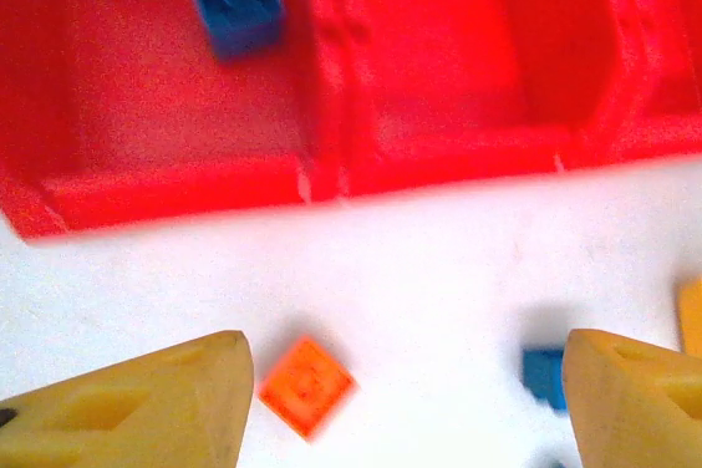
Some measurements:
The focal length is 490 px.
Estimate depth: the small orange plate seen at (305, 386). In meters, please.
0.213
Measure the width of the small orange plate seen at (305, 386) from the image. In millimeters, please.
31
